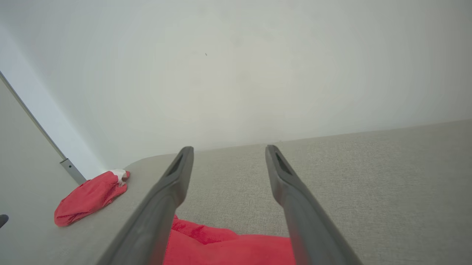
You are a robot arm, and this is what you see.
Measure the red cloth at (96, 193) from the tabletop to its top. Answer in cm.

2.3 cm

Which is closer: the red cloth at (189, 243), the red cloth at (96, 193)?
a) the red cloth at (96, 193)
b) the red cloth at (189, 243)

b

